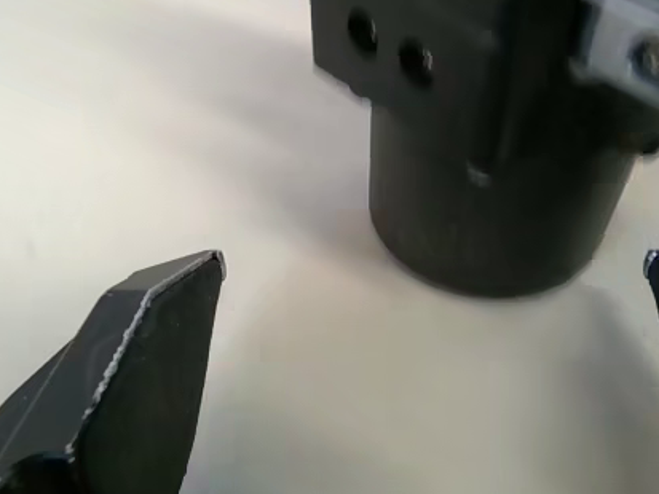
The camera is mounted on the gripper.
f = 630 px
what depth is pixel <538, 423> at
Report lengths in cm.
9.5 cm
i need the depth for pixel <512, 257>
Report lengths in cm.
10.5 cm
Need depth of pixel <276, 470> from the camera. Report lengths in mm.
92 mm
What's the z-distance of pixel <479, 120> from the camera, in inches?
2.7 in
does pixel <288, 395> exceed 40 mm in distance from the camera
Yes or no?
yes
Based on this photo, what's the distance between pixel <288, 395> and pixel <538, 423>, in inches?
1.5 in
